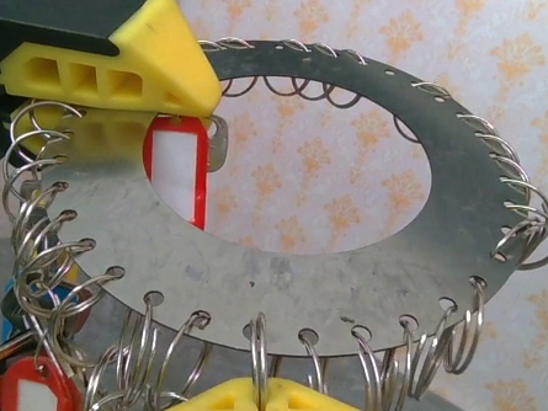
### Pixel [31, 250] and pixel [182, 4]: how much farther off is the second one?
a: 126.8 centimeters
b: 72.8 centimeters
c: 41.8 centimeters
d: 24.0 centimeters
b

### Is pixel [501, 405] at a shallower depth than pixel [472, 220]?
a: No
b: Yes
a

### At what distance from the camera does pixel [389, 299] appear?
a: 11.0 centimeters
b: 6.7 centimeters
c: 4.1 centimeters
a

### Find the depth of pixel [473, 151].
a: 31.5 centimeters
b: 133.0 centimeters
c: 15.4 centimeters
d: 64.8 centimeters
c

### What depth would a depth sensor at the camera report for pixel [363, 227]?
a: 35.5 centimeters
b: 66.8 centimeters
b

